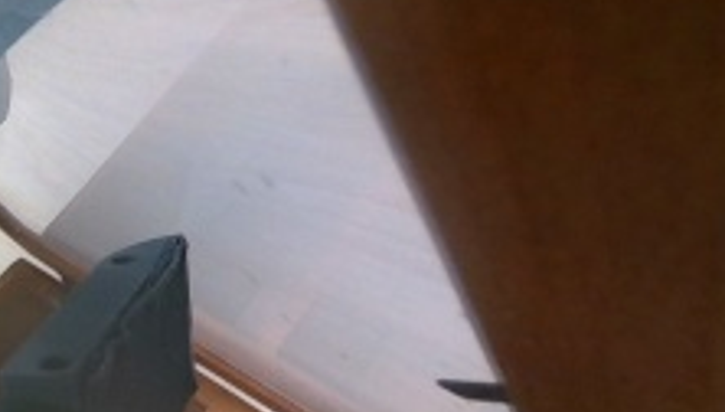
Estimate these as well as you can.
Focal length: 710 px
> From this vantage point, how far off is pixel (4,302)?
269 millimetres.
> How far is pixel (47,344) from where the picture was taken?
71 millimetres.
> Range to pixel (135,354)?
77 millimetres.
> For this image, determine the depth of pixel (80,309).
78 millimetres.
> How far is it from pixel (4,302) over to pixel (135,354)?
223 millimetres.
